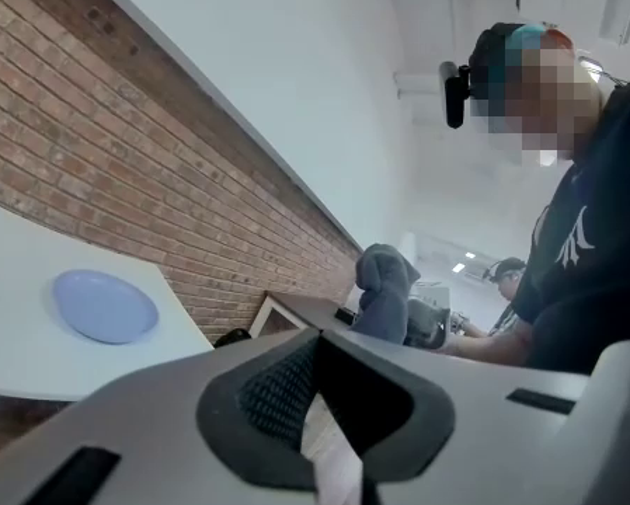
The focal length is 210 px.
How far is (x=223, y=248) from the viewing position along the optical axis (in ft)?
3.34

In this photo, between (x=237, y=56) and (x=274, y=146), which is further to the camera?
(x=274, y=146)

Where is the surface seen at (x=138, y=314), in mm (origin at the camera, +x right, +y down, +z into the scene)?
(-432, 164, 434)

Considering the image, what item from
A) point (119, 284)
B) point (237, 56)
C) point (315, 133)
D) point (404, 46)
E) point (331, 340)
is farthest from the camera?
point (404, 46)

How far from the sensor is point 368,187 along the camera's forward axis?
174.1 cm

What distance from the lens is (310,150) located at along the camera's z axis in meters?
1.02

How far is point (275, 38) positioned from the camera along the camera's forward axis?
0.58m

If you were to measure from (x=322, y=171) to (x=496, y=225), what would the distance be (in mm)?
2490

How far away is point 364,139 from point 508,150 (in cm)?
174.6

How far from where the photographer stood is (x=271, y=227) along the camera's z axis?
1.23 meters

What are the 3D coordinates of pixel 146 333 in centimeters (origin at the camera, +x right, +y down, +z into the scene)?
(-39.3, 19.9, 41.8)

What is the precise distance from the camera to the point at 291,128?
0.86m

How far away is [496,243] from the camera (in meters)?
2.21

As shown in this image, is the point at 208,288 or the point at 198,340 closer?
the point at 198,340

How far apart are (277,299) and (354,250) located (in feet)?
4.29

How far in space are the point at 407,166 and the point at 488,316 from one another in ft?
8.93

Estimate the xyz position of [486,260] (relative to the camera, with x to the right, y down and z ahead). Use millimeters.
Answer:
(2239, 149, 2366)

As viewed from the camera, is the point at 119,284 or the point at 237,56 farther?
the point at 237,56

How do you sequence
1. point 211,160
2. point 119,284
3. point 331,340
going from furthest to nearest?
point 211,160, point 119,284, point 331,340

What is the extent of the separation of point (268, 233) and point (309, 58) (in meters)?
0.94

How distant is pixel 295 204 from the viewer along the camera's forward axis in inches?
51.48

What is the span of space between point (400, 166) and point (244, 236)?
200.1cm

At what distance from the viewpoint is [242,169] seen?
91.1 centimetres
